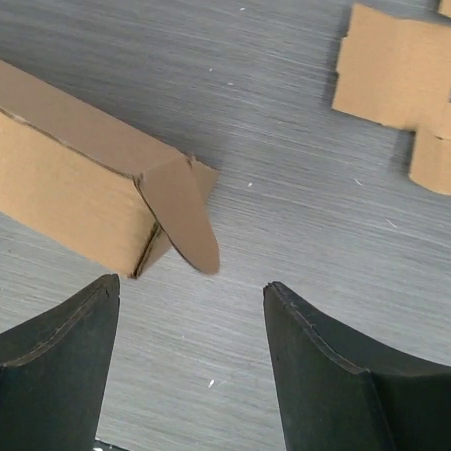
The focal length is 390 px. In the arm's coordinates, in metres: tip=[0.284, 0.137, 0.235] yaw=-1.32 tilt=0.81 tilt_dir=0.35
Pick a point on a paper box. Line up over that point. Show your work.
Paper box: at (428, 79)
Spot straight below the gripper: (219, 243)
Offset right in the picture ≈ 0.177 m
Offset up in the picture ≈ 0.144 m
Picture right, in the arm's axes = (cos(yaw), sin(yaw)) = (cos(-1.32), sin(-1.32)) = (0.248, -0.969)
Picture up, in the arm's axes = (-sin(yaw), cos(yaw)) = (0.969, 0.248)
Move = offset right * picture right + offset up * picture up = 0.177 * (0.248, -0.969) + 0.144 * (0.969, 0.248) = (0.183, -0.136) m
Goal = tip + move = (0.284, 0.137) + (0.183, -0.136) = (0.467, 0.001) m
Length of the move = sqrt(0.183^2 + (-0.136)^2) = 0.228 m
Lined up to begin with (within 0.02 m)? 0.228 >= 0.02, so no
